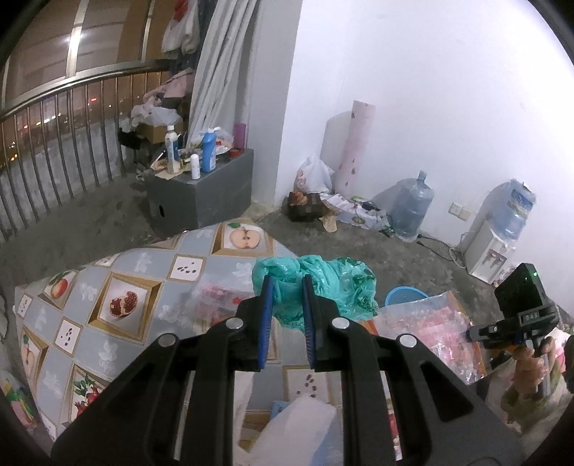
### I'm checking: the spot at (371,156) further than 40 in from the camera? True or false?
true

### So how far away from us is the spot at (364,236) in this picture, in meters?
Looks like 1.38 m.

